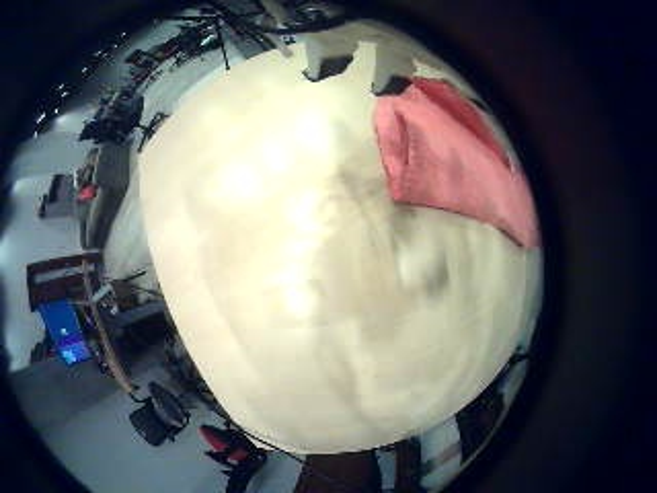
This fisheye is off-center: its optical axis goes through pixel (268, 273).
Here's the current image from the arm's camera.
The point at [134, 346] has a depth from the camera of 128.3 cm.
Seen from the camera, the point at [255, 138] lies at a depth of 13.7 cm.
Seen from the camera, the point at [146, 313] lies at a depth of 76.8 cm.
The camera sees the point at [257, 307] at a depth of 16.8 cm.
The point at [134, 346] lies at a distance from the point at [255, 138] of about 213.7 cm.
The picture puts the point at [218, 235] at a depth of 17.2 cm.
From the lens, the point at [311, 385] is about 15.9 cm away.
